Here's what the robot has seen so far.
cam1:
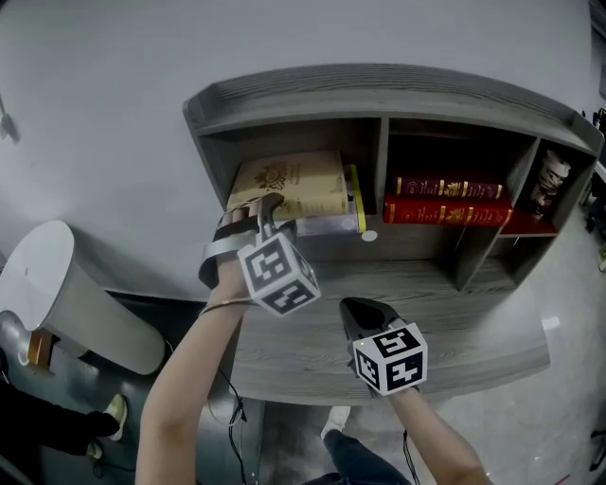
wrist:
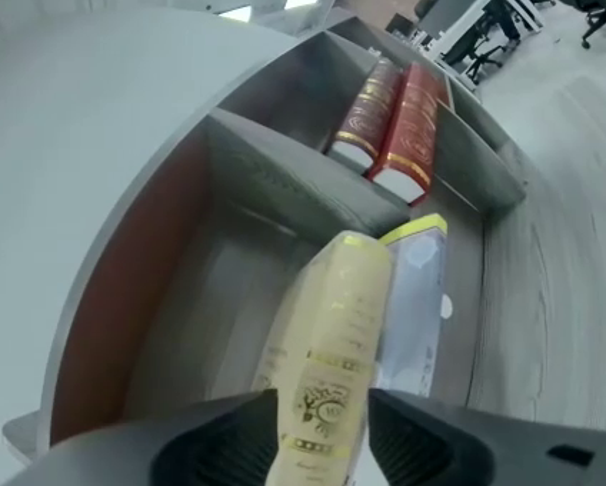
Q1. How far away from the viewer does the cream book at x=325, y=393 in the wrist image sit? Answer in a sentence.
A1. The estimated depth of the cream book at x=325, y=393 in the wrist image from the camera is 94 mm.

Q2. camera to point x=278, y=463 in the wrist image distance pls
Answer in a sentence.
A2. In camera coordinates, point x=278, y=463 in the wrist image has a depth of 76 mm.

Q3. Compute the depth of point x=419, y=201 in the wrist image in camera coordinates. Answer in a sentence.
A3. The distance between the lens and point x=419, y=201 in the wrist image is 181 mm.

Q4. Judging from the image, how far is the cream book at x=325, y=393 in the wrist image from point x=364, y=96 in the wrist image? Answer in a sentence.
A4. The segment joining the cream book at x=325, y=393 in the wrist image and point x=364, y=96 in the wrist image has a length of 270 mm.

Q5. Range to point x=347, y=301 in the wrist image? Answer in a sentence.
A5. Point x=347, y=301 in the wrist image sits 119 mm from the camera.

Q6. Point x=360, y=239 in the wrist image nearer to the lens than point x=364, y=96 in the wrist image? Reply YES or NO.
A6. YES.

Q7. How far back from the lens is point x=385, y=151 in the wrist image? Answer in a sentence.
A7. The depth of point x=385, y=151 in the wrist image is 178 mm.

